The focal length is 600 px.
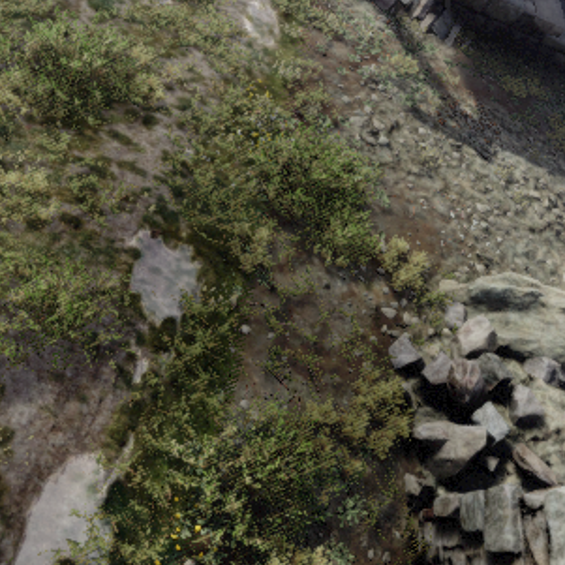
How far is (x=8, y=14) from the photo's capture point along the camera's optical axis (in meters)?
8.23

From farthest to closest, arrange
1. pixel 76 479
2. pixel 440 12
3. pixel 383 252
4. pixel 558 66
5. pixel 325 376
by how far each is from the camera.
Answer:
pixel 558 66 → pixel 440 12 → pixel 383 252 → pixel 325 376 → pixel 76 479

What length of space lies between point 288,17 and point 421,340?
6.54 metres

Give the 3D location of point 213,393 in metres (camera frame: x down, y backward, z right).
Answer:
(1.10, -6.55, -0.71)

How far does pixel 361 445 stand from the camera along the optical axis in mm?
6902

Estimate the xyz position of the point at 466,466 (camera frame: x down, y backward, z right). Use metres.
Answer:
(2.00, -6.99, 2.08)

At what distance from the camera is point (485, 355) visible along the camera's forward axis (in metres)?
7.70

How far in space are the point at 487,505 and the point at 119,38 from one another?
7531 millimetres

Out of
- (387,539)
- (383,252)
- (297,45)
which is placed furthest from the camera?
(297,45)

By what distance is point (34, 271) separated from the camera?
254 inches

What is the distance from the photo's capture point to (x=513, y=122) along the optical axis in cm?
1178

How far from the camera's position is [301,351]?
7.17 metres

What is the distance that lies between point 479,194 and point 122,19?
258 inches

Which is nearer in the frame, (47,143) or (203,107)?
(47,143)

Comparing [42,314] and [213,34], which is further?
[213,34]

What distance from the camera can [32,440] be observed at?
5.78m

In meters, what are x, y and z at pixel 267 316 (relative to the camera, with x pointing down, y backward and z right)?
(0.35, -7.31, -0.16)

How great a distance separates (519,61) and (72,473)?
39.9ft

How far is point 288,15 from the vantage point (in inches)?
421

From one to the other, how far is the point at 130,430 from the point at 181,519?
0.93 metres

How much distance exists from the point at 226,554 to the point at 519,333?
4.73 m

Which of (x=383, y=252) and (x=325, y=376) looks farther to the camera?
(x=383, y=252)

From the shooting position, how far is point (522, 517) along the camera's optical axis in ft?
17.3
